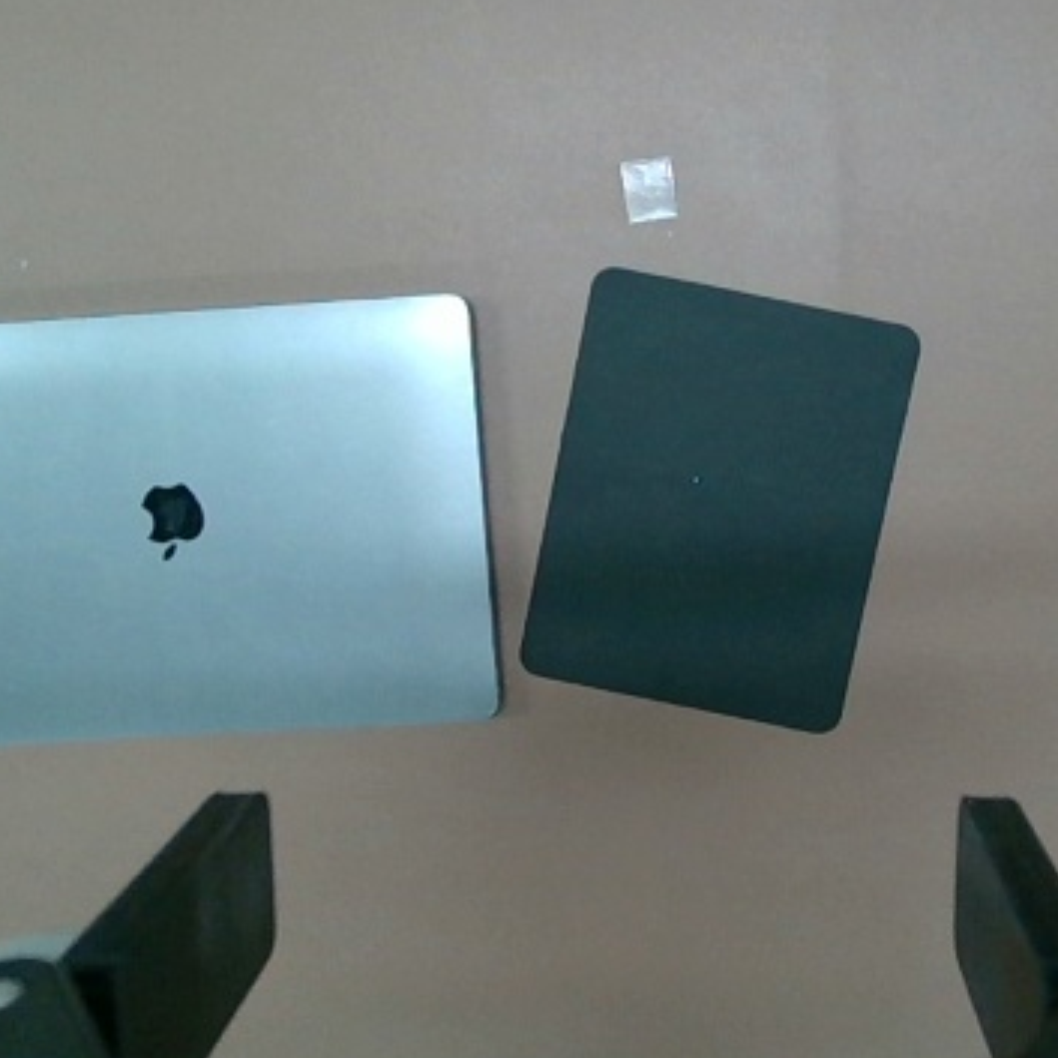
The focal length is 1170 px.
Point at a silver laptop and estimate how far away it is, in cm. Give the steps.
Location: (163, 523)
Opposite edges: (169, 312), (195, 731)
Apparent size = sqrt((195 - 169)^2 + (731 - 312)^2) = 420 px
Actual size: about 20.9 cm
Distance = focal length * actual size / apparent size = 1170 * 20.9 / 420 = 58.2 cm
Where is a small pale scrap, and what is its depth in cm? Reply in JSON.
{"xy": [642, 178], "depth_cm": 56.3}
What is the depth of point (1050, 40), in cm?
55.4
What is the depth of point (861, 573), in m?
0.57
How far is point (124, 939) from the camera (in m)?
0.12
